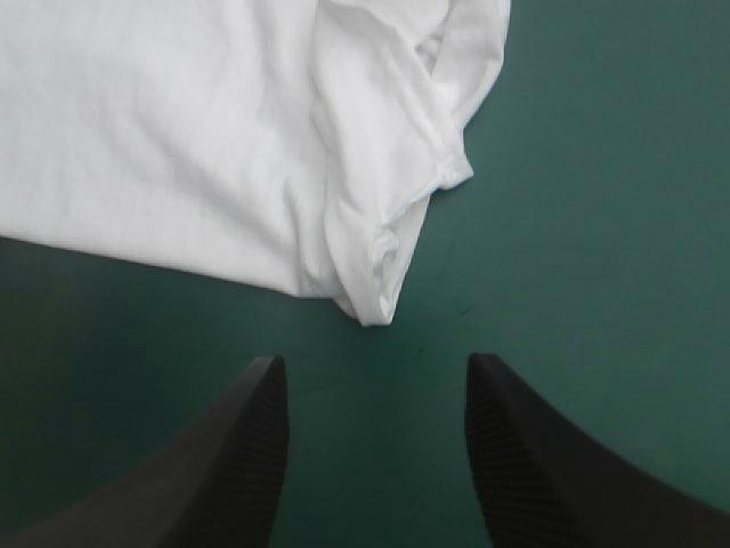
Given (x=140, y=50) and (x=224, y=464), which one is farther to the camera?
(x=140, y=50)

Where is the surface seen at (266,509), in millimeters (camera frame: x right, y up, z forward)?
(-18, -48, 104)

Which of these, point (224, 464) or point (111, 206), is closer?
point (224, 464)

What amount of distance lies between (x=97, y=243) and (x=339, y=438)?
166 mm

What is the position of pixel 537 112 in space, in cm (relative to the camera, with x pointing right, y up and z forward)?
(9.7, 7.5, 31.5)

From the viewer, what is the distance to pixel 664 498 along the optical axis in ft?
0.224

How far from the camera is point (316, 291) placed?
0.972 ft

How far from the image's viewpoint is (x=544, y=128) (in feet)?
1.030

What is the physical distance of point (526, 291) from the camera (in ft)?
1.002

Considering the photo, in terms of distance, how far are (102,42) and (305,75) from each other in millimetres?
114

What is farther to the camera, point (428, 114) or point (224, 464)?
point (428, 114)

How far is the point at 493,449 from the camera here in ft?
0.327

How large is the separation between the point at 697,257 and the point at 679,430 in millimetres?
92

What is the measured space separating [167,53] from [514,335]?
24.6 centimetres

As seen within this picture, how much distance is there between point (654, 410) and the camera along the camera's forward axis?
0.299 meters

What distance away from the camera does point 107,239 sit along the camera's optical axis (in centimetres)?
30.6

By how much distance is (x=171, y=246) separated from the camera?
30.5 cm

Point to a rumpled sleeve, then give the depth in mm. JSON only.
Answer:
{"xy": [456, 113], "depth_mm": 302}
